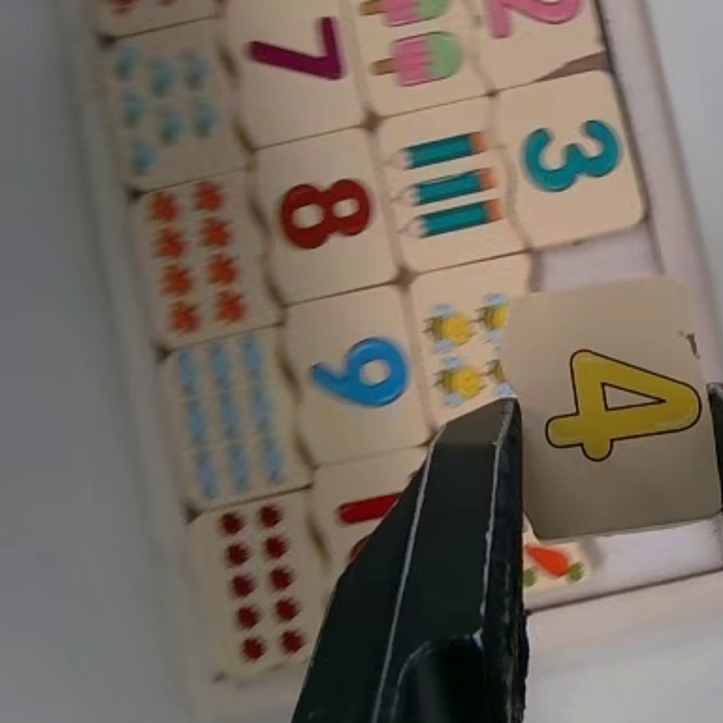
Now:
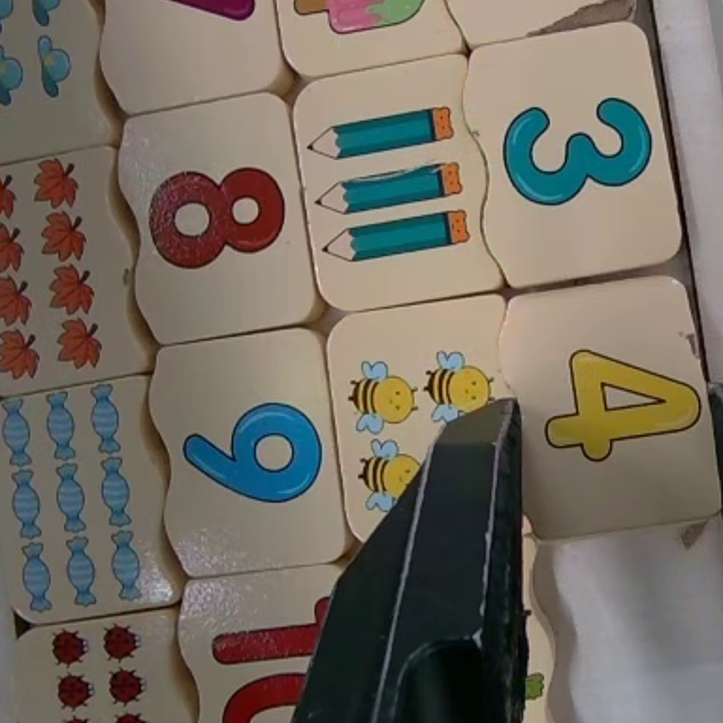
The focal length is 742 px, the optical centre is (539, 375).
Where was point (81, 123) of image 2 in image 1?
[224, 155]
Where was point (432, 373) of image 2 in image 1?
[482, 310]
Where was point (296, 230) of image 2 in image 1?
[379, 220]
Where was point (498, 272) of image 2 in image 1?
[522, 239]
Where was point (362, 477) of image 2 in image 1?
[439, 383]
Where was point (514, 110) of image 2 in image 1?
[527, 131]
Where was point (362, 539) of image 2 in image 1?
[440, 427]
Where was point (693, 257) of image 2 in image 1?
[654, 222]
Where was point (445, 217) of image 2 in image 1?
[484, 204]
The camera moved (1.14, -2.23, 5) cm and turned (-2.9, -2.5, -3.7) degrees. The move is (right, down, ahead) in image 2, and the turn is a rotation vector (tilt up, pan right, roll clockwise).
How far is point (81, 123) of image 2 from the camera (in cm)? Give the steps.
Same point in image 1: (224, 155)
Lens distortion: small
Corrected for the turn = (224, 155) rotated by (2.9, 2.5, 3.7) degrees = (272, 99)
Shift in x = 272 - 81 = 191 px
Pixels from centre = 272 - 539 = -267 px
Depth = (focal length · move right - pixels from centre · move ahead) / shift = (742 · 1.14 - (-267) · 5) / 191 = (845.88 - (-1335)) / 191 = 2180.88 / 191 = 11.4 cm
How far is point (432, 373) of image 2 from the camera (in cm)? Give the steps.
Same point in image 1: (482, 310)
Lens distortion: small
Corrected for the turn = (482, 310) rotated by (2.9, 2.5, 3.7) degrees = (520, 270)
Shift in y = 270 - 373 = -103 px
Pixels from centre = 270 - 375 = -105 px
Depth = (focal length · move down - pixels from centre · move ahead) / shift = (742 · (-2.23) - (-105) · 5) / (-103) = (-1654.66 - (-525)) / (-103) = -1129.66 / (-103) = 11.0 cm
